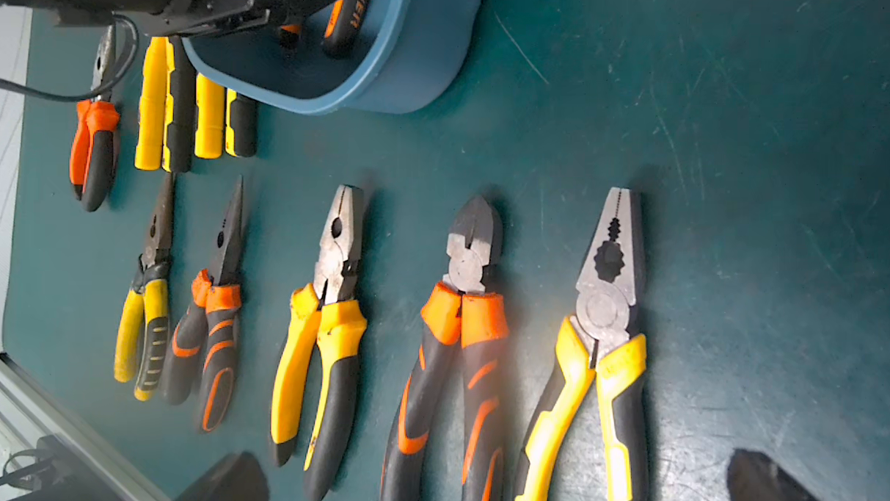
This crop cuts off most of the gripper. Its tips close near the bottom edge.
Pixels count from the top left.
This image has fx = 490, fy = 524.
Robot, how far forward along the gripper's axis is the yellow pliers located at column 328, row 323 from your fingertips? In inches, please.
roughly 5.8 in
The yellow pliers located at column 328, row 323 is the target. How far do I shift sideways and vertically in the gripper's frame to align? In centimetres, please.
8.4 cm left / 8.2 cm down
